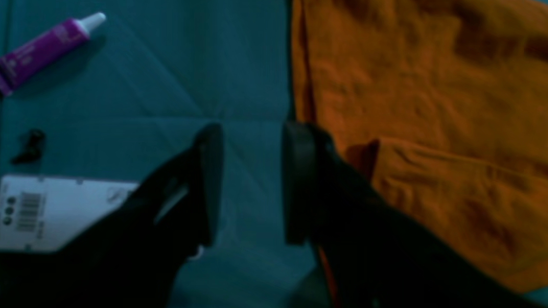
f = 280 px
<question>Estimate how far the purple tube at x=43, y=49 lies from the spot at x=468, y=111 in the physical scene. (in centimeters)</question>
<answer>30.5 centimeters</answer>
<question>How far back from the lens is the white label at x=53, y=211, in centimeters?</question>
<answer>16.6 centimeters</answer>
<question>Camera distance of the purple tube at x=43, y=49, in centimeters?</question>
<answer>18.4 centimeters</answer>
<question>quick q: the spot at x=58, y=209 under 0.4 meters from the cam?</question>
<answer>yep</answer>
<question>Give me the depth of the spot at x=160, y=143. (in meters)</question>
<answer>0.196 meters</answer>
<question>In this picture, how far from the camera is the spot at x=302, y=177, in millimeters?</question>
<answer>89 millimeters</answer>
